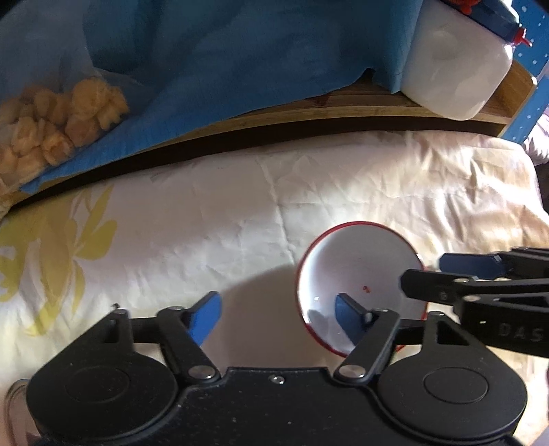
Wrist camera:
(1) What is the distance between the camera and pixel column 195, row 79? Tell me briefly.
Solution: I'd say 0.157 metres.
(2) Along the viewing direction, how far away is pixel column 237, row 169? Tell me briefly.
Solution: 0.174 metres.
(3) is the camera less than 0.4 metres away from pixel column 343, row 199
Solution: Yes
